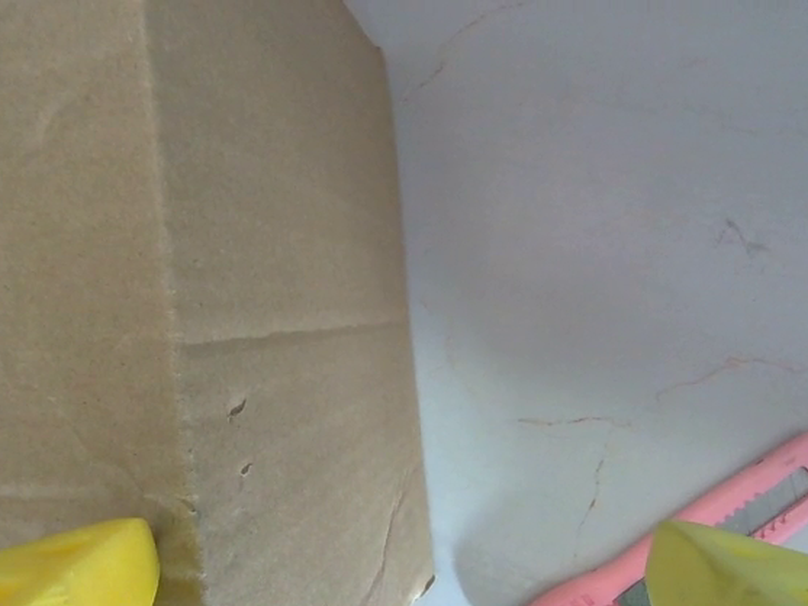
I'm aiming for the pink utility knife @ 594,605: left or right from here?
right
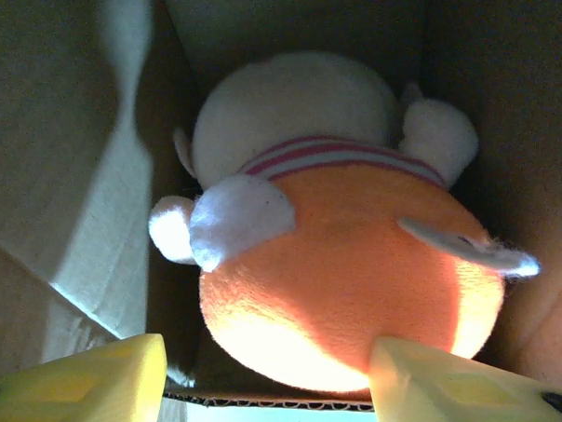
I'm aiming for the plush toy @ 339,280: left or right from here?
right
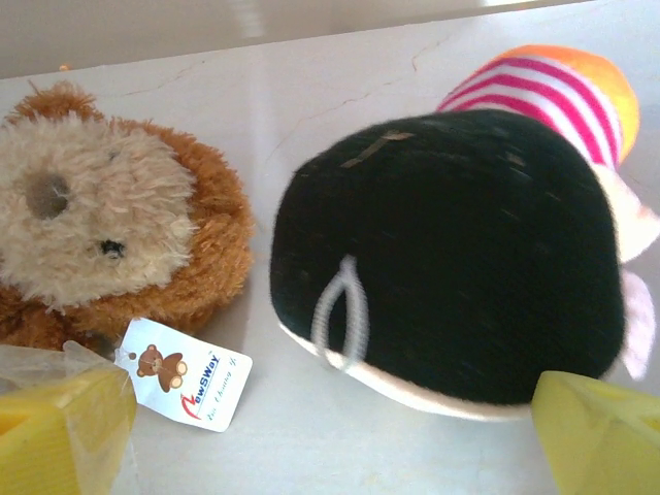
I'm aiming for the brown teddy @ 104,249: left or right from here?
left
